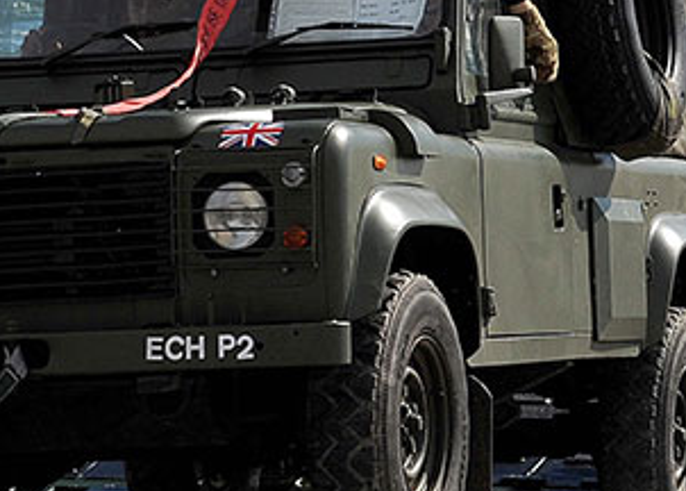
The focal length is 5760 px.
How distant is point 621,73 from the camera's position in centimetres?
1654

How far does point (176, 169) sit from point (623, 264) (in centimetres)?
380

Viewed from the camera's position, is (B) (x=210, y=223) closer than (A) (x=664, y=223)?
Yes

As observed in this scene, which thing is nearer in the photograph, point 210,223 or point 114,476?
point 210,223

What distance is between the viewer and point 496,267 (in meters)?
15.4

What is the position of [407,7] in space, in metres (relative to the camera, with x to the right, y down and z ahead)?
(0.18, -0.64, 15.62)

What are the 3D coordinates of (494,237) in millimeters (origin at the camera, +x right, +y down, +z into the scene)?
(403, -21, 15389)

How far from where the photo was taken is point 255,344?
44.6 ft

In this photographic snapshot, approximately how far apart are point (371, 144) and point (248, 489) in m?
5.44

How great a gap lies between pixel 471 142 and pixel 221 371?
1462 mm

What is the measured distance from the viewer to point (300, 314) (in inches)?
538

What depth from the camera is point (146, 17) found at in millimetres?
16052

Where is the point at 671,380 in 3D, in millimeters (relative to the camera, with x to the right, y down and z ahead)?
(1002, 413, 17611)

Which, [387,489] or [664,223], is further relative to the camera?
[664,223]

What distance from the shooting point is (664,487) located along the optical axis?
17380mm

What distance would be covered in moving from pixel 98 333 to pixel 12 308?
0.34 meters

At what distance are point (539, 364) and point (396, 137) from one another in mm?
2881

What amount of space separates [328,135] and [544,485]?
555cm

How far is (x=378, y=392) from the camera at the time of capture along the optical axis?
45.1 feet

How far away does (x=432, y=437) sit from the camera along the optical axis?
1464cm

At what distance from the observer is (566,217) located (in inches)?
652
